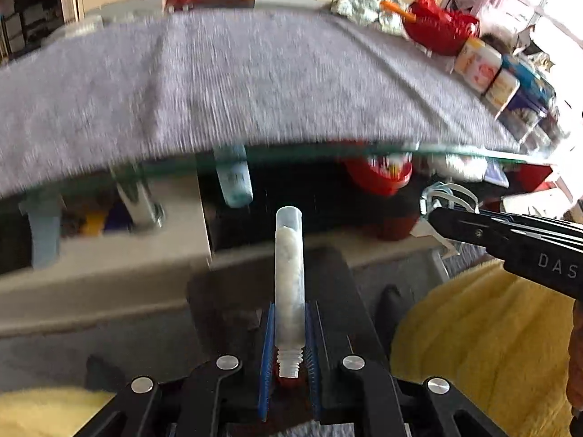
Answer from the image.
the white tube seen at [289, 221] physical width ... 1.4 cm
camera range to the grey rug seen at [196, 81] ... 22.2 cm
